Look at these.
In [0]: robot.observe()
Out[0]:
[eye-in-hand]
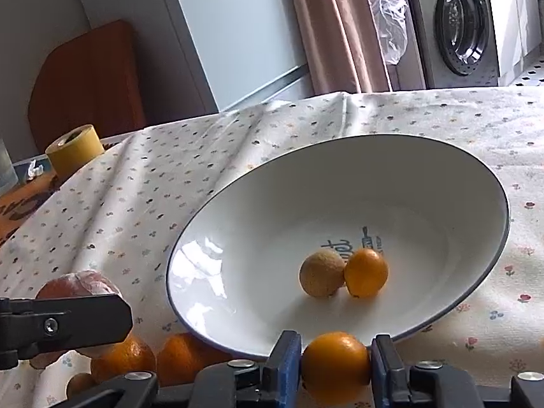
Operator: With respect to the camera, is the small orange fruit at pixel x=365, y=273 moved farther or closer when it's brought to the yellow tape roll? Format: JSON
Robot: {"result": "farther"}
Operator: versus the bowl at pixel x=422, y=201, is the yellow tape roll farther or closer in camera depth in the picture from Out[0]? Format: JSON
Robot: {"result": "farther"}
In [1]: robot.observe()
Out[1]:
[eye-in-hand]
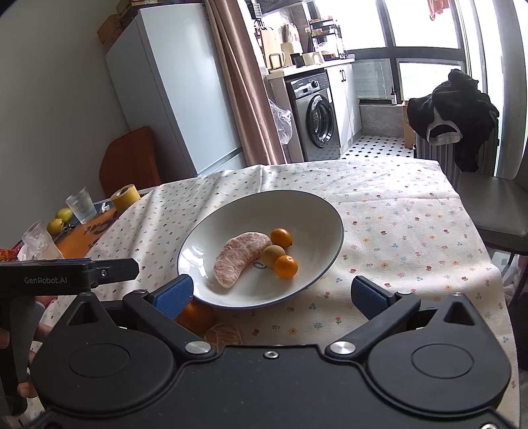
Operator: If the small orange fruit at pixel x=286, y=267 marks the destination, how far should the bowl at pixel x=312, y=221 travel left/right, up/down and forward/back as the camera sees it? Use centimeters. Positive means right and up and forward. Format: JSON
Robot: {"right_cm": -4, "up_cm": -5, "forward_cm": -6}
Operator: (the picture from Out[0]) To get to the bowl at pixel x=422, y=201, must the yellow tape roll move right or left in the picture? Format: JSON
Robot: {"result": "right"}
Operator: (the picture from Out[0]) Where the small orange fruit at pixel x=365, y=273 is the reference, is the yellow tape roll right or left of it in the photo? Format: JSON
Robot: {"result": "left"}
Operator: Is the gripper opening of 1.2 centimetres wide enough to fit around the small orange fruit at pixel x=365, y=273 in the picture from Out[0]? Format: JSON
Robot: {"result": false}
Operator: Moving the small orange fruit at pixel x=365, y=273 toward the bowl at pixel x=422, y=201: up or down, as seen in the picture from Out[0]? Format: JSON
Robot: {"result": "up"}
